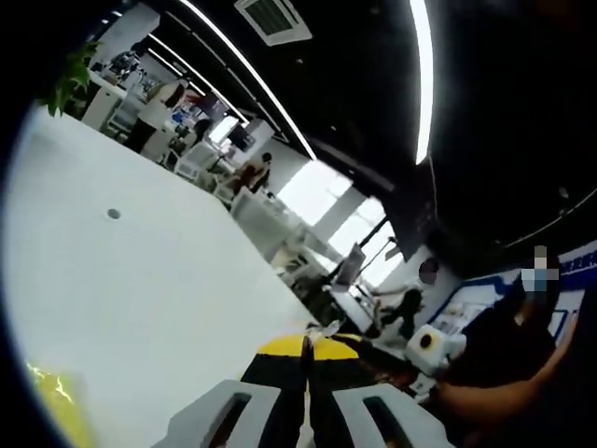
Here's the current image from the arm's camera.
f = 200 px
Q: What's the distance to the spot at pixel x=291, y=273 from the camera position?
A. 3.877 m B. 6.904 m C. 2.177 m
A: C
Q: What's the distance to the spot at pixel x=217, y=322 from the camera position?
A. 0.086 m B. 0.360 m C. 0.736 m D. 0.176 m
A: B
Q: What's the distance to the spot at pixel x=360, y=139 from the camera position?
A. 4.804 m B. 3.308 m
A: B
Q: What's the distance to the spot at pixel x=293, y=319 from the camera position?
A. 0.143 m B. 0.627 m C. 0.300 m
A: B
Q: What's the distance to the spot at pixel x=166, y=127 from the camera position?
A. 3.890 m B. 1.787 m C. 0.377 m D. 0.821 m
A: B
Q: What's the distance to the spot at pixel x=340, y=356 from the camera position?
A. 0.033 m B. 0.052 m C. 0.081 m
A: C
